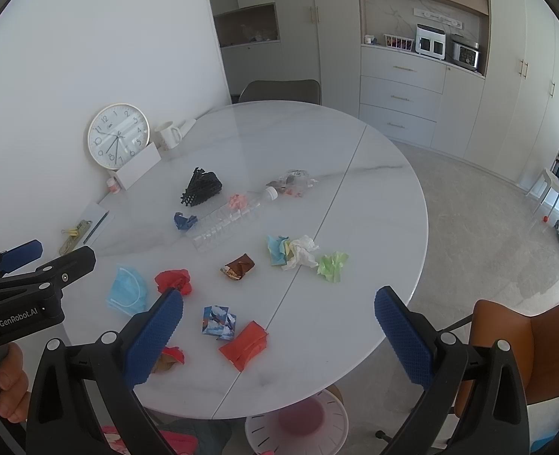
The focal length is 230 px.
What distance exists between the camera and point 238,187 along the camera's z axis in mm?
630

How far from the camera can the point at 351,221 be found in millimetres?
509

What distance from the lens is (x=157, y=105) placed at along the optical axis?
2.655 ft

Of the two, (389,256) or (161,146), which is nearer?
(389,256)

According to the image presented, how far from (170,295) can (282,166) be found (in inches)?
24.05

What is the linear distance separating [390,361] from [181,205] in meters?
1.126

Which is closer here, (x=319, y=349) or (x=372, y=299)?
(x=319, y=349)

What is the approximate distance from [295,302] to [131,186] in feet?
2.354

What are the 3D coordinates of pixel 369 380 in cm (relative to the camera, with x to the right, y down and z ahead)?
(42.9, 72.6, 86.1)

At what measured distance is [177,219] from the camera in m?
0.533

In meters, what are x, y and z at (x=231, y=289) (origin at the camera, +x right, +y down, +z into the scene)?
(-0.093, 0.121, 0.433)

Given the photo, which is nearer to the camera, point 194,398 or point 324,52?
point 194,398

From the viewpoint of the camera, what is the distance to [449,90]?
136.6 centimetres

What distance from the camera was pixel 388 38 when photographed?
140.0cm

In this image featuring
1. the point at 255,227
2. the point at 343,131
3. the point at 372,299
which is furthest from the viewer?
the point at 343,131

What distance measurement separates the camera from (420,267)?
411 mm

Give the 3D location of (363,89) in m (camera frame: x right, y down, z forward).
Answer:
(0.810, -1.315, 1.833)

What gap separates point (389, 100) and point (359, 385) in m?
2.260

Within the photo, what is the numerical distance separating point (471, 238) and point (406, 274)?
141.7cm

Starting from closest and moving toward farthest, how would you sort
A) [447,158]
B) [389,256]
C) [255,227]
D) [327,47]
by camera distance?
[389,256] → [255,227] → [327,47] → [447,158]

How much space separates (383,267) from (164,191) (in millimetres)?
649

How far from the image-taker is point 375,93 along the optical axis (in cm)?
180.8

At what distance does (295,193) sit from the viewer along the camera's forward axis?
585 mm
